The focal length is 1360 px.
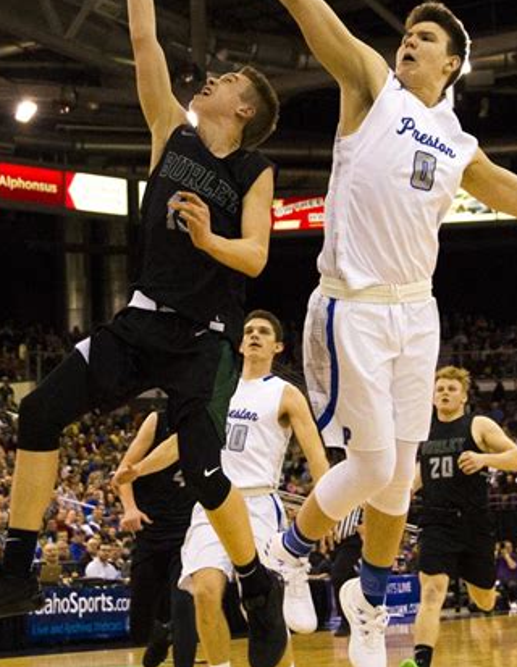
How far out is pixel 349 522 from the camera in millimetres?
11217

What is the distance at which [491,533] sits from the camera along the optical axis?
933 cm

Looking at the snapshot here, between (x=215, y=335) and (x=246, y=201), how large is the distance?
1.94 feet

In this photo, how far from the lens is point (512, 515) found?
2396 centimetres

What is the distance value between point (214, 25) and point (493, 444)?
19569 millimetres

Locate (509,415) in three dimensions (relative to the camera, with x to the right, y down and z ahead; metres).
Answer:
(5.74, 1.88, 31.20)

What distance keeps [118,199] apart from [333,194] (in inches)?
1003

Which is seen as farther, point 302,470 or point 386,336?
point 302,470

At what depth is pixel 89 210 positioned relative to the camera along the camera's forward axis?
98.0ft

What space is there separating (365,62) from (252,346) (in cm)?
244

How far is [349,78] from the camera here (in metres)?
5.38

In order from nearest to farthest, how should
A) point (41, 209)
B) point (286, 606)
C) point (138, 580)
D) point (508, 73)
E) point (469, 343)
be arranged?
point (286, 606)
point (138, 580)
point (508, 73)
point (41, 209)
point (469, 343)

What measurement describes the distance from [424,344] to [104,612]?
12.3 metres

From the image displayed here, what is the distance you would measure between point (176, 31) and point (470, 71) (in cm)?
512

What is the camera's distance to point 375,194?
211 inches

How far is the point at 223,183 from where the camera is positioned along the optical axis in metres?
5.55

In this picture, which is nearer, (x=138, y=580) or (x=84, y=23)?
(x=138, y=580)

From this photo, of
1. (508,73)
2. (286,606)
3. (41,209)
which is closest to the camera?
(286,606)

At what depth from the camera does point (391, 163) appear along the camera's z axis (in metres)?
5.37

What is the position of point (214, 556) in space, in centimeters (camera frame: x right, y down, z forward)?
(-22, 113, 700)

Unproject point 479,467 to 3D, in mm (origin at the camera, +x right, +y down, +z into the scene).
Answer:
(1419, 862, 8799)

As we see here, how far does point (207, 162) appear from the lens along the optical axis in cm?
555

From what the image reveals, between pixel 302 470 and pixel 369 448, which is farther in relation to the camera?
pixel 302 470
